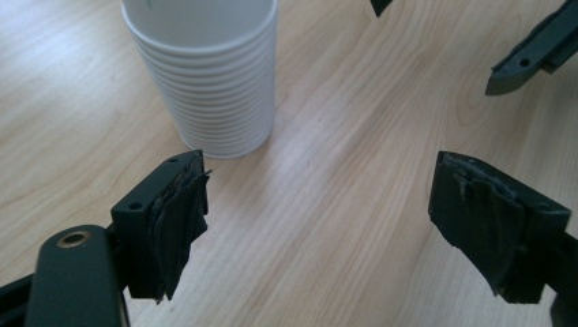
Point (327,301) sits 6.6 inches from the camera.
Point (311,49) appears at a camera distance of 10.4 inches.
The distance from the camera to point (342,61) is 10.2 inches.
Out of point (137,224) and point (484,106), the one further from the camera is point (484,106).
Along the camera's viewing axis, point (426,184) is 8.2 inches out.
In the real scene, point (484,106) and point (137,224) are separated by 10.7 inches, point to point.
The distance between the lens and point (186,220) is 3.3 inches.
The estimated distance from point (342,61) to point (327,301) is 7.6 inches.
